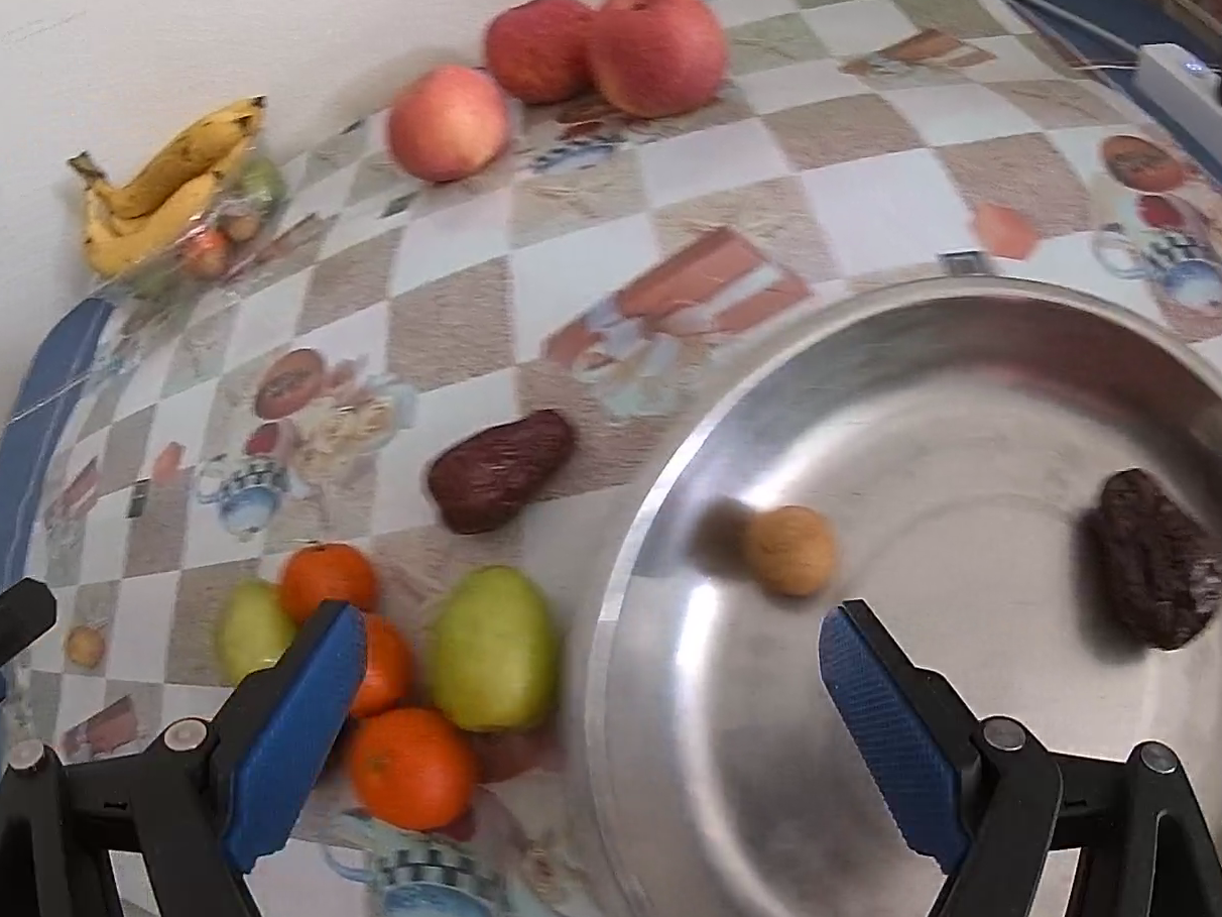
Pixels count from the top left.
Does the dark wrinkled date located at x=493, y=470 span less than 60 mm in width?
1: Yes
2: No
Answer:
1
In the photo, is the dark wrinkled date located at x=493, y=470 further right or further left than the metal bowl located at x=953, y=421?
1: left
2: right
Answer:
1
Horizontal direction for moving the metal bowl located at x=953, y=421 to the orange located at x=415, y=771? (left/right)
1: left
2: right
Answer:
1
